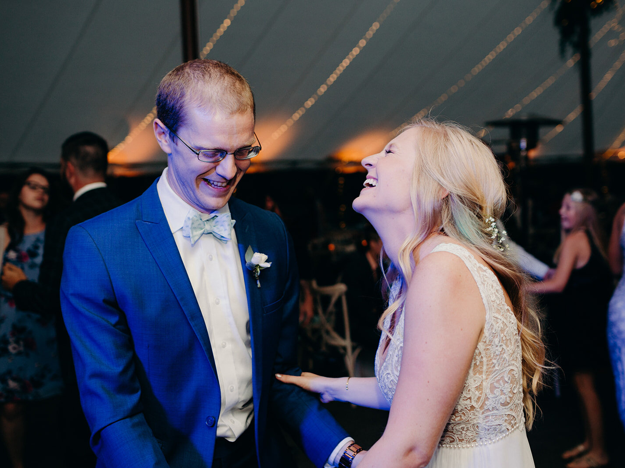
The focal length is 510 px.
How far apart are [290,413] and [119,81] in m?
6.76

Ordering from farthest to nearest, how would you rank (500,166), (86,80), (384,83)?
1. (384,83)
2. (86,80)
3. (500,166)

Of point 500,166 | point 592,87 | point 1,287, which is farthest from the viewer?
point 592,87

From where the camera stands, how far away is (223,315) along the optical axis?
4.25 feet

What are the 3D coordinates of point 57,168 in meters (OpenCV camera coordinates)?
(-3.95, -1.02, 7.92)

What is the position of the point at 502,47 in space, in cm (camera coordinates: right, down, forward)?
(335, -330, 892)

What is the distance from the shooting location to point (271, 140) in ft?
30.7

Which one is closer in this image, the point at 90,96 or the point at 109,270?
the point at 109,270

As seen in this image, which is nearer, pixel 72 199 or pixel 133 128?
pixel 72 199

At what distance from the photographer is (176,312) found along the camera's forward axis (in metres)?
1.19

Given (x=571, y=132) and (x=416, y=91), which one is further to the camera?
(x=571, y=132)

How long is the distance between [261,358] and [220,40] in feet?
21.4

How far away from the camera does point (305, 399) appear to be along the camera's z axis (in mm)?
1444

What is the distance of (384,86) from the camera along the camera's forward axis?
895 centimetres

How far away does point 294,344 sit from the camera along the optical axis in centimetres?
150

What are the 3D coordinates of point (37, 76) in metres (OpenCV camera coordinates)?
(-3.50, -2.01, 6.51)

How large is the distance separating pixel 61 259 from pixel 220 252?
52.3 inches

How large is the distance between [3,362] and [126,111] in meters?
5.42

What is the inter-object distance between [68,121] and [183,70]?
22.8 ft

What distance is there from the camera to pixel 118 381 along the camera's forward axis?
111cm

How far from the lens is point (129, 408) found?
43.6 inches

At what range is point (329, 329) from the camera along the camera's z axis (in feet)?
13.7

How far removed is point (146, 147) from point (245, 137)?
7.71m
